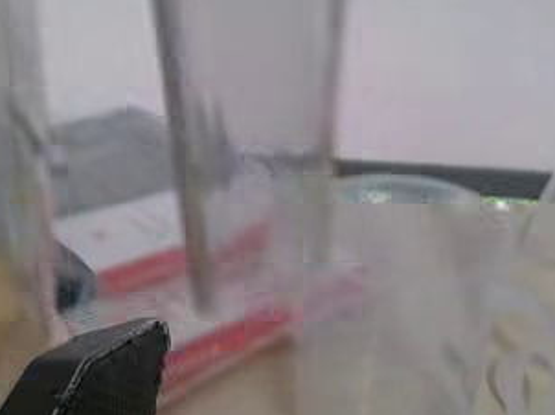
So how far away from us is the spot at (504,377) in this picture?
13.1 in
How far is it from the spot at (504,377) over to the spot at (181,368)?
6.0 in
Let me know the depth of the spot at (181,368).
12.9 in
